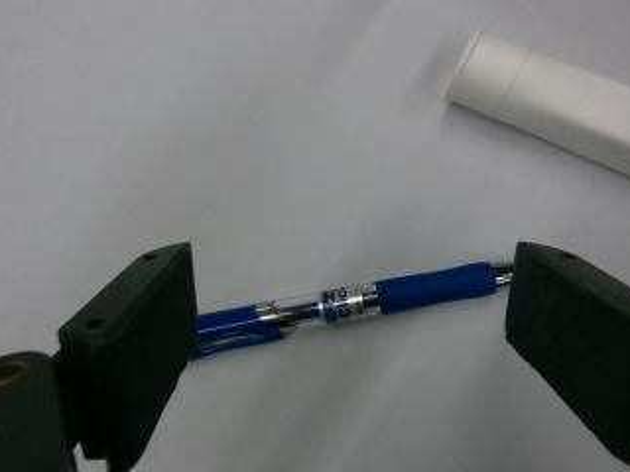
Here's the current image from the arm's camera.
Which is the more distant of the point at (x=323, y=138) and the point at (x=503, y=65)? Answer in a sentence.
The point at (x=323, y=138) is farther.
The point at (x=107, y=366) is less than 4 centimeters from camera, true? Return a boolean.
False
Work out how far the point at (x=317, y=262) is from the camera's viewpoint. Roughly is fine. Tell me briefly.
Maybe 16 centimeters.
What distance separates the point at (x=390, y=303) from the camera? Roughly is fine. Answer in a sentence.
It's 14 centimeters away.
